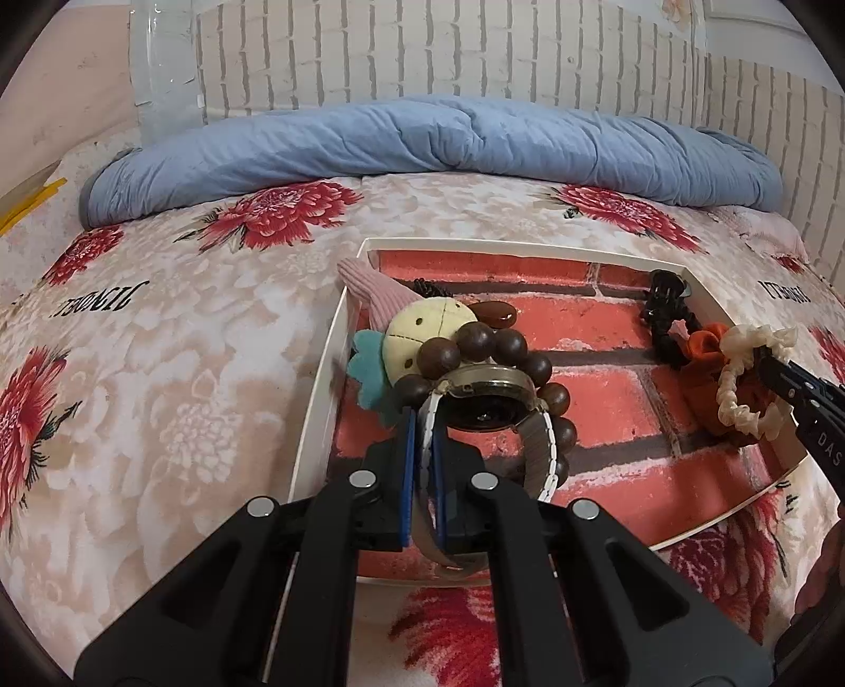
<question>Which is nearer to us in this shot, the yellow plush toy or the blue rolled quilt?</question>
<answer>yellow plush toy</answer>
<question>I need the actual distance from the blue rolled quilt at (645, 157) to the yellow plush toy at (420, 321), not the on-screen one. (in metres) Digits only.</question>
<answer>0.693</answer>
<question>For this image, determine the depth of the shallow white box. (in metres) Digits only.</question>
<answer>0.129</answer>
